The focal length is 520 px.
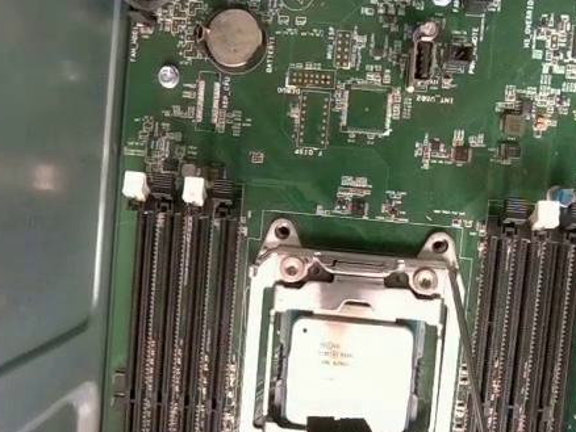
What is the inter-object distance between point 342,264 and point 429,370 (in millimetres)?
50

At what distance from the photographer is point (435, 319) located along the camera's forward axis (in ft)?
0.583

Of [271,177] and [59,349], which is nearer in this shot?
[59,349]

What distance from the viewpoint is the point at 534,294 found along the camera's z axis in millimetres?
177

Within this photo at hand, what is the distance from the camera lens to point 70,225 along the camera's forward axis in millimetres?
168

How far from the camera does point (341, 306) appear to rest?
180 millimetres

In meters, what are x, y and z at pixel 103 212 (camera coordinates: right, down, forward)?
(-0.066, -0.001, 0.187)

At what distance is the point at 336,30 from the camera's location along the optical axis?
0.184m

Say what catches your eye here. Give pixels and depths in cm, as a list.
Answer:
- cpu cover [274,348]: 18.8 cm

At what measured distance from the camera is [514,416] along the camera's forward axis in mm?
180

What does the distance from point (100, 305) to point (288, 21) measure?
12.3 centimetres

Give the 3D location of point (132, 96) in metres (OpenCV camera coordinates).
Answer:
(-0.057, -0.044, 0.192)

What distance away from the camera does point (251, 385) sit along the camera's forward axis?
0.190 metres

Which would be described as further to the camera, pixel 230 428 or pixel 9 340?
pixel 230 428

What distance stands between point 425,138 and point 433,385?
8.8cm

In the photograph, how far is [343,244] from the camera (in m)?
0.186

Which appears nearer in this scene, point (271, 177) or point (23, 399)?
point (23, 399)

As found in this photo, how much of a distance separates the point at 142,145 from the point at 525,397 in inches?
6.46
